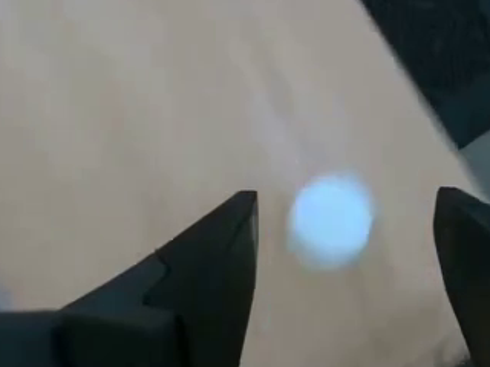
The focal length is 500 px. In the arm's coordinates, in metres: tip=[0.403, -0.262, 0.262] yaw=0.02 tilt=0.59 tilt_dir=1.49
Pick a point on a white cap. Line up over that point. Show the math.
White cap: pixel (331, 217)
Where the gripper would land: (320, 219)
Offset right in the image: about 0.004 m
Offset up in the image: about 0.000 m
Image right, in the arm's axes = (cos(yaw), sin(yaw)) = (cos(0.02), sin(0.02)) = (1.000, 0.020)
Image up, in the arm's axes = (-sin(yaw), cos(yaw)) = (-0.020, 1.000)
Move = offset right * image right + offset up * image up = 0.004 * (1.000, 0.020) + 0.000 * (-0.020, 1.000) = (0.004, 0.000) m
New position = tip + move = (0.403, -0.262) + (0.004, 0.000) = (0.407, -0.262) m
Distance to move = sqrt(0.004^2 + 0.000^2) = 0.004 m
Lined up to begin with (within 0.02 m)? 0.004 < 0.02, so yes
